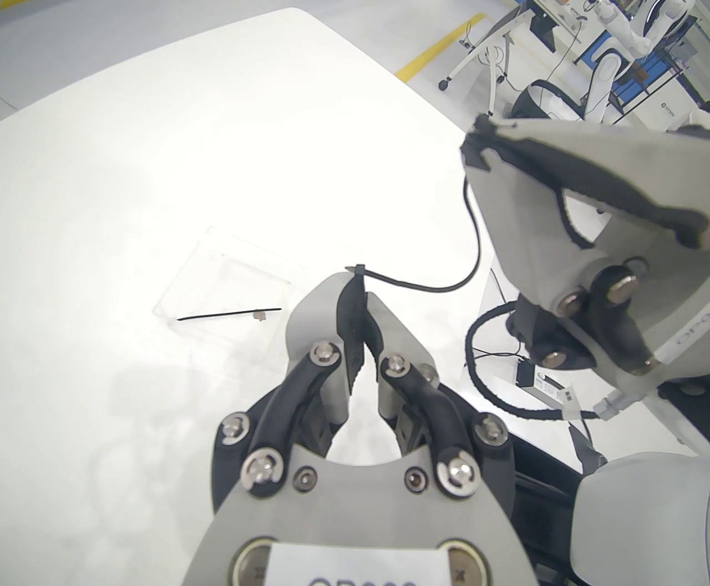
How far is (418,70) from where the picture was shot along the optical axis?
202.0 centimetres

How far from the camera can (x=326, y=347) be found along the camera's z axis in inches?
3.33

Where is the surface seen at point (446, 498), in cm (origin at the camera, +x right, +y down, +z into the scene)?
(1.8, 4.4, 5.5)

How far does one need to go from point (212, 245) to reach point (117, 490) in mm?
220

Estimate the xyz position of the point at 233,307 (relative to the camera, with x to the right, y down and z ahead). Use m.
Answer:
(-0.128, 0.015, 0.262)

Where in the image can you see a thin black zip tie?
(432, 287)

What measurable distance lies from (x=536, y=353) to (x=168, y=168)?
1.231 feet

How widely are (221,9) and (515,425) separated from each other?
247.0 cm

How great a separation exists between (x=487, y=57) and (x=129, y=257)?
345.2 centimetres

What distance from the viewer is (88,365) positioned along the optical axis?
0.663ft

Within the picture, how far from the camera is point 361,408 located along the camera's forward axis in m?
0.273

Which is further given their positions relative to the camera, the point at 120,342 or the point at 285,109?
the point at 285,109

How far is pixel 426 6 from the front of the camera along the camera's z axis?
8.597 feet

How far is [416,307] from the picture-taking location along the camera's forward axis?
13.70 inches

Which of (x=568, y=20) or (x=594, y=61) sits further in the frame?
(x=594, y=61)

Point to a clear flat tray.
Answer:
(222, 277)

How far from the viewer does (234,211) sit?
0.983 ft

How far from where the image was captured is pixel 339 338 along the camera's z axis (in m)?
0.090

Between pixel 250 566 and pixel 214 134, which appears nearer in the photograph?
pixel 250 566
